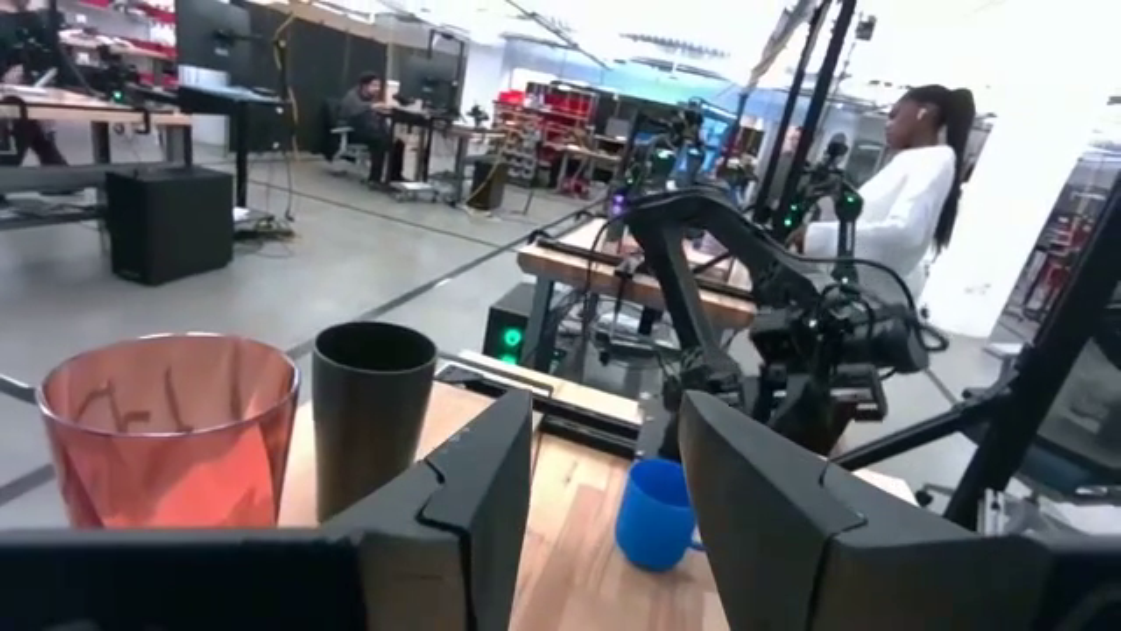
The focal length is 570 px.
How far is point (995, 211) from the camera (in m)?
4.321
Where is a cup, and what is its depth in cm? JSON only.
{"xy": [375, 358], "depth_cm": 39.5}
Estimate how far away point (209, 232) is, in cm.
321.0
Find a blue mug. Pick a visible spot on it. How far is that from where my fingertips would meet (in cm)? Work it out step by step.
Where the fingertips would meet: pixel (616, 419), depth ≈ 11.0 cm
Blue mug: pixel (655, 523), depth ≈ 59.1 cm
Ahead = object depth - fingertip depth = 59.1 - 11.0 = 48.1 cm
Right of the fingertips ≈ 8.6 cm
Down from the fingertips ≈ 19.3 cm
Distance = √(ahead² + right² + down²) = √(48.1² + 8.6² + 19.3²) = 52.5 cm
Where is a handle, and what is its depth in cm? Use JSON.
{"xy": [13, 388], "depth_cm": 196.8}
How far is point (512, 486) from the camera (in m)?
0.081
